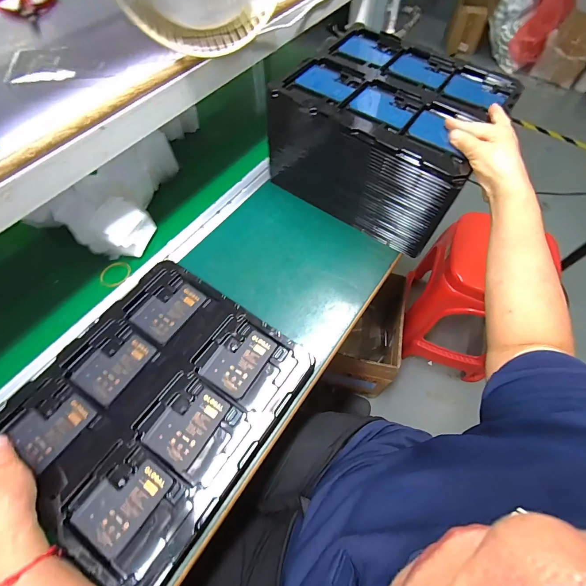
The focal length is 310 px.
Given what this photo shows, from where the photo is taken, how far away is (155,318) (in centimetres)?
45.5

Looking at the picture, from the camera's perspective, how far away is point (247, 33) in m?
0.418

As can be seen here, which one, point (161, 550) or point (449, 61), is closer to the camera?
point (161, 550)

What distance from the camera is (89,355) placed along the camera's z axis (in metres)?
0.429

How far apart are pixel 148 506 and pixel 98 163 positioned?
402 mm

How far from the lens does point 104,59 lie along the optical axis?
411mm

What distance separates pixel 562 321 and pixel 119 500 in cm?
54.5

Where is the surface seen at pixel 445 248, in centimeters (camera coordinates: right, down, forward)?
(45.8, -13.3, 93.4)

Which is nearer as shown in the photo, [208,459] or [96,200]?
[208,459]

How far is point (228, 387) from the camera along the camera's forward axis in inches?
16.10

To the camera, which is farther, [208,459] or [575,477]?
[208,459]

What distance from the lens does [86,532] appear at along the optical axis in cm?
33.5

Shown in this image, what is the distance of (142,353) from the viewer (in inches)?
16.99

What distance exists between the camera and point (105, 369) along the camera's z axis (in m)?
0.419

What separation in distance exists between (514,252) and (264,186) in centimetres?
43.8

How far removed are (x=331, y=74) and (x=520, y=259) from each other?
0.405 m

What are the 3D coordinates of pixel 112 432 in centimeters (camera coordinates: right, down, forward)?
(-21.8, 17.0, 38.4)

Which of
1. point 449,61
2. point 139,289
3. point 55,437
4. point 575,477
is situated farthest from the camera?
point 449,61

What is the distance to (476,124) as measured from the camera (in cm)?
43.8

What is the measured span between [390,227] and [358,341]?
0.632 meters

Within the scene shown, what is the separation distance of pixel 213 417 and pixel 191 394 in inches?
1.65

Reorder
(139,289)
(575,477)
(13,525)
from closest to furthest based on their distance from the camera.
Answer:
(575,477) < (13,525) < (139,289)

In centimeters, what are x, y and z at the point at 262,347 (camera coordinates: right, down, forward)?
(-4.2, 7.6, 43.6)
